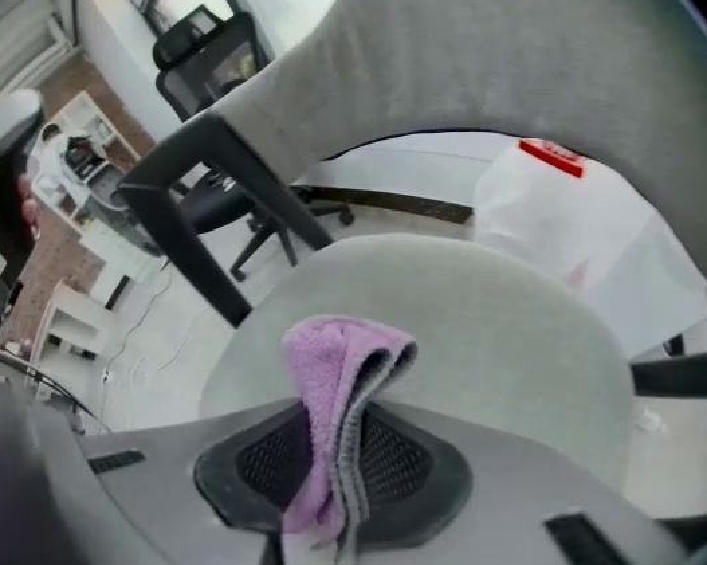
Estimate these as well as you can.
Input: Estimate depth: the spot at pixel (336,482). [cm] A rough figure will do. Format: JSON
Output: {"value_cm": 8}
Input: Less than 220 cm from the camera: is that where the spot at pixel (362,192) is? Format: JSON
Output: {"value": true}
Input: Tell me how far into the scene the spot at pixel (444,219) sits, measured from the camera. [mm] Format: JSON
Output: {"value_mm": 879}
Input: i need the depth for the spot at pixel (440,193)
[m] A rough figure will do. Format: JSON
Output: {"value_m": 0.81}
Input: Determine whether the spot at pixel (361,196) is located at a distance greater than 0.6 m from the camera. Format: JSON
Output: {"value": true}
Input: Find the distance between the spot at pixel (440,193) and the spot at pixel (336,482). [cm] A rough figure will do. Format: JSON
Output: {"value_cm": 96}
